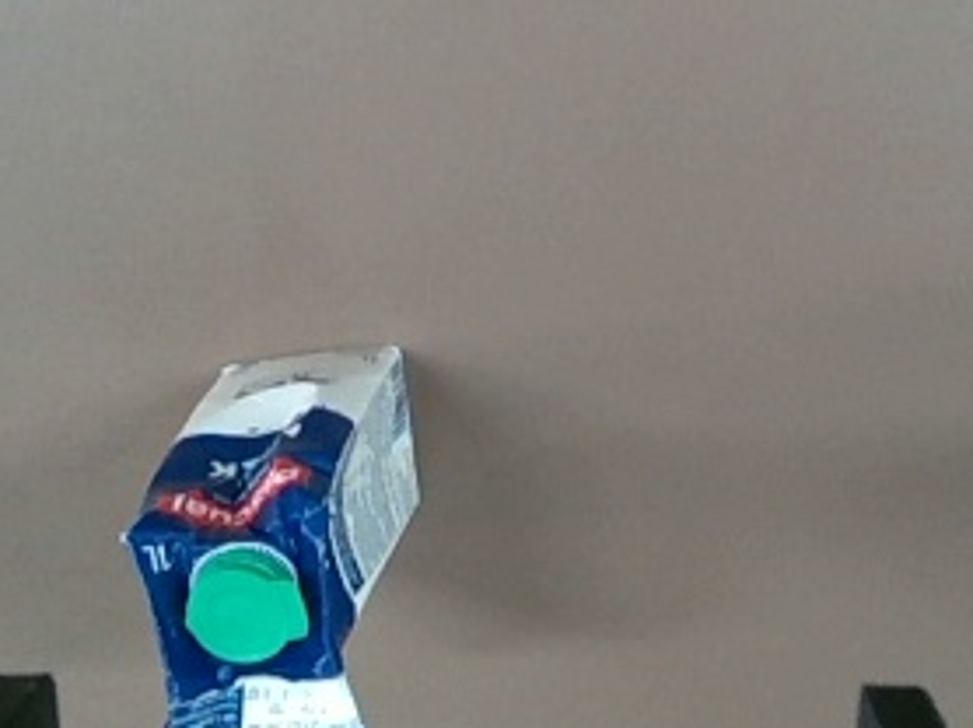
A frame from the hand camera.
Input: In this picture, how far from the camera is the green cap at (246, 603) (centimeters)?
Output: 38.1
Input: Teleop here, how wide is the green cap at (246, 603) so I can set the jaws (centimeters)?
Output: 3.5
